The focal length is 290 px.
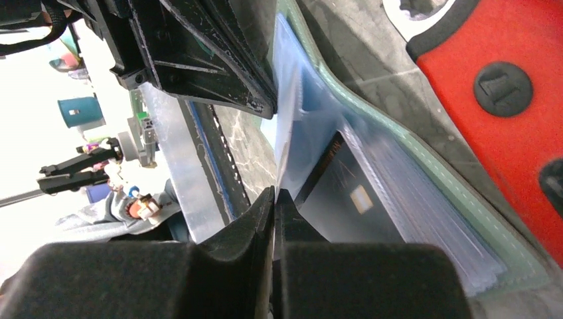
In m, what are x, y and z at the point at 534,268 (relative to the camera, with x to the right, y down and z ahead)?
(0.073, 0.032, 0.084)

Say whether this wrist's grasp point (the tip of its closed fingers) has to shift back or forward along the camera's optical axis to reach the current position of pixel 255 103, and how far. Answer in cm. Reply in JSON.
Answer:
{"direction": "forward", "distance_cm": 2.5}

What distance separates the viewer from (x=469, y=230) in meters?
0.094

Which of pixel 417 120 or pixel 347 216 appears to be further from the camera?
pixel 347 216

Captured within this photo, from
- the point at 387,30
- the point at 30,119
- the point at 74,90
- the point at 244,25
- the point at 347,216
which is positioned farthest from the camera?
the point at 74,90

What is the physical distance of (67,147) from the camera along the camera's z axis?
2.415 metres

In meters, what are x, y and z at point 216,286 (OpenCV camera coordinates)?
(-0.010, 0.019, 0.042)

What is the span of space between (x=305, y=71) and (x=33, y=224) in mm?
2924

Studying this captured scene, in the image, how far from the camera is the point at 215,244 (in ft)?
0.249

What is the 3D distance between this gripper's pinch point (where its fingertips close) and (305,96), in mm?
52

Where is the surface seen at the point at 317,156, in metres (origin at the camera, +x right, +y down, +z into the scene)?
(0.016, -0.001, 0.153)

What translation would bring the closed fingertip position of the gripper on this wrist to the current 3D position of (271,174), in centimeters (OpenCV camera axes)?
(-0.6, -0.6, 8.4)

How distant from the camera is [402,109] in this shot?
0.371 ft

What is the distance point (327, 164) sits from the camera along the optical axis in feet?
0.492

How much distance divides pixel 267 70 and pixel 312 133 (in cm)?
6.8

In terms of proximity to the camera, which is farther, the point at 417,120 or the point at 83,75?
the point at 83,75

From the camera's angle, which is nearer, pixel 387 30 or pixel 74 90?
pixel 387 30

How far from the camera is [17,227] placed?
2.168 metres

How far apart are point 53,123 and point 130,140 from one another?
2.017 m

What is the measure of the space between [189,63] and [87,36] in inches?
127.00

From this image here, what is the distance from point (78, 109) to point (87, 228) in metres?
1.752

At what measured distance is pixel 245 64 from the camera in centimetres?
16.8

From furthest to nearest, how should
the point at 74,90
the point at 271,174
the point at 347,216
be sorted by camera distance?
the point at 74,90 > the point at 271,174 > the point at 347,216

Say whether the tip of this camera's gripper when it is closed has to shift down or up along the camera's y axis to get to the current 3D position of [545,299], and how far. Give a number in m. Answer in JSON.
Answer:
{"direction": "down", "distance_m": 0.026}

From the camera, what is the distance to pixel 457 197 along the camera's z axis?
0.096 metres

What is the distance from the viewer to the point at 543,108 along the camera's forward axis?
65mm

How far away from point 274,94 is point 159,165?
1086 mm
